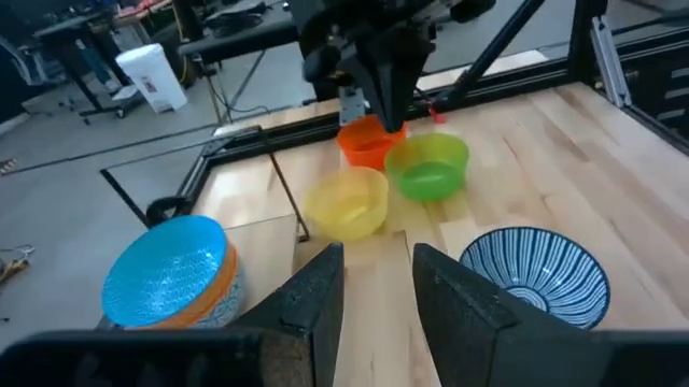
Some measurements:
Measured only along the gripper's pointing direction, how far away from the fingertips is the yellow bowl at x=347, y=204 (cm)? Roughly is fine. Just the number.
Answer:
40
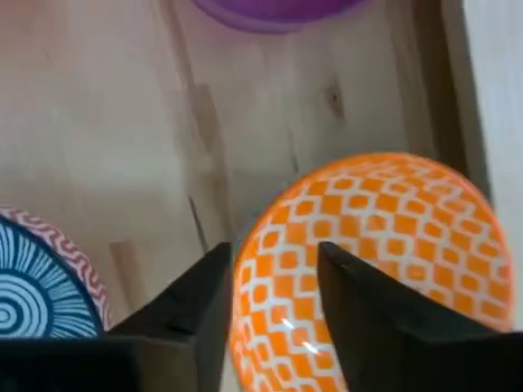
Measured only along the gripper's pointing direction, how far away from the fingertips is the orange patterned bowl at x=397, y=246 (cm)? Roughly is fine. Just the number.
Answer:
5
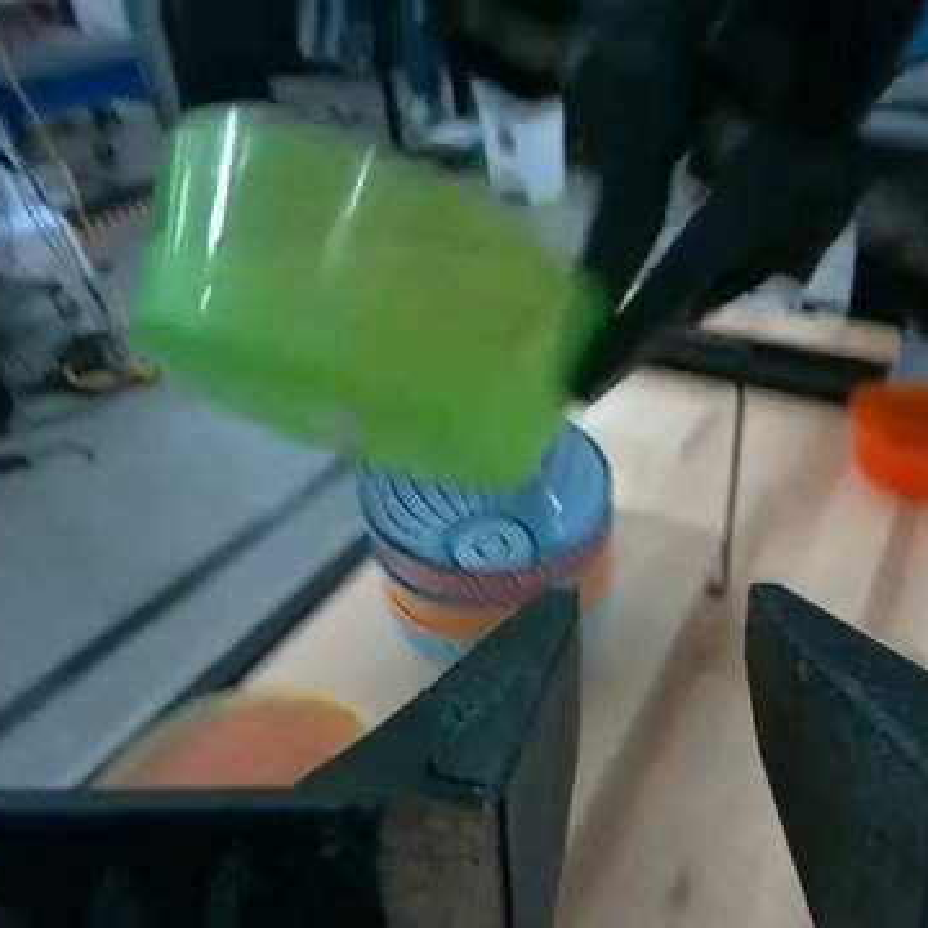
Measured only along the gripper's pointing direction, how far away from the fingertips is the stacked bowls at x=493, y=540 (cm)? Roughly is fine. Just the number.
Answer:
24
